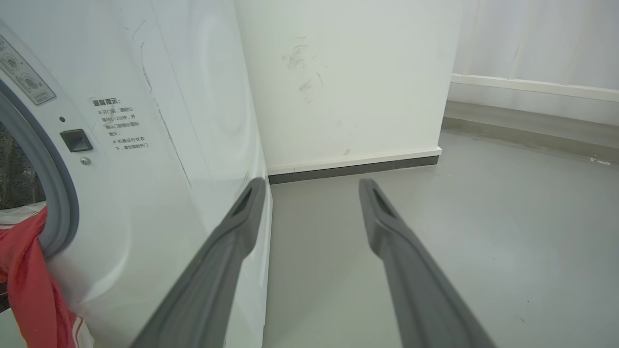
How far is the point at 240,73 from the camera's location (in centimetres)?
57.2

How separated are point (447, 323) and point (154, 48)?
26.6 cm

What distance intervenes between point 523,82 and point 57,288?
186.4cm

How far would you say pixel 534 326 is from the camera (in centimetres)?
47.0

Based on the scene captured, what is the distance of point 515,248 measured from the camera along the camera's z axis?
637 millimetres

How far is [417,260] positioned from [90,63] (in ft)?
0.831

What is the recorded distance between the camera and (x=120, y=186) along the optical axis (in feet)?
0.779

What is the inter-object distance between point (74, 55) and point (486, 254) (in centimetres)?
86.4

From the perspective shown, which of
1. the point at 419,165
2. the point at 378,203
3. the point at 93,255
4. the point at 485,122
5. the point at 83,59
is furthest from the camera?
the point at 485,122

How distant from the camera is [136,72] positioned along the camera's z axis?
0.186 metres

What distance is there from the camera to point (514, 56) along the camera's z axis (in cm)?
119.6

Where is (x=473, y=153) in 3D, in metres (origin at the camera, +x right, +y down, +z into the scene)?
(0.748, -0.078, 1.061)

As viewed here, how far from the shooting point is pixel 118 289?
0.325 meters

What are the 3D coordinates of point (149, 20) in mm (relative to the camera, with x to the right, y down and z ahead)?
(-136, -130, 199)

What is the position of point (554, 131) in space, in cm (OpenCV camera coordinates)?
(116.8, -18.9, 107.3)

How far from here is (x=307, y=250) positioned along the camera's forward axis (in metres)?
0.694

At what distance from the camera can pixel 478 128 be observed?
1242 millimetres

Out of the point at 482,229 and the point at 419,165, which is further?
the point at 419,165

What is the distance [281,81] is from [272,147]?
0.245 metres

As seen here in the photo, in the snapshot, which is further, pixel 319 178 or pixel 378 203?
pixel 319 178

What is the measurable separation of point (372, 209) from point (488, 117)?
5.061ft

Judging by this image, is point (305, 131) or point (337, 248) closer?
point (337, 248)

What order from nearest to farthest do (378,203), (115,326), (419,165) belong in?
(378,203)
(115,326)
(419,165)
